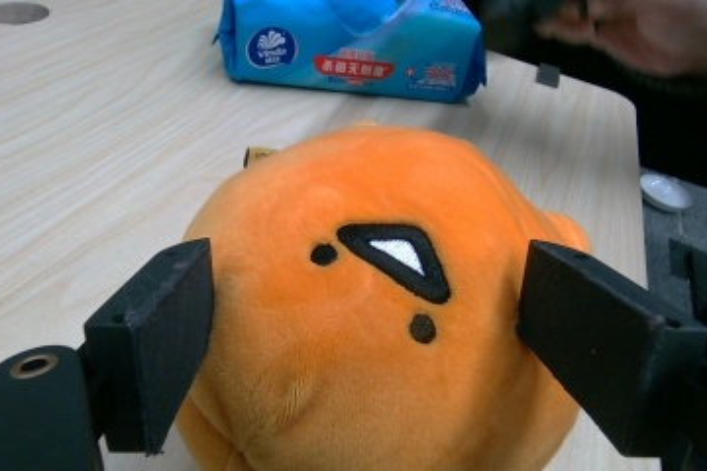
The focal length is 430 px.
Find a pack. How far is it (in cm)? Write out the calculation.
Position in the image: (352, 50)
Endpoints: (222, 52), (484, 52)
Apparent size = 484 - 222 = 262 px
Actual size ≈ 19.7 cm
Distance = focal length · actual size / apparent size = 430 · 19.7 / 262 = 32.3 cm
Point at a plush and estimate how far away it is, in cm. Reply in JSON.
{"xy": [376, 295], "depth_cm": 9.2}
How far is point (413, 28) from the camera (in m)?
0.31
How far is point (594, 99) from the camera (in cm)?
39.7
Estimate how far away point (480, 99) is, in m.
0.36
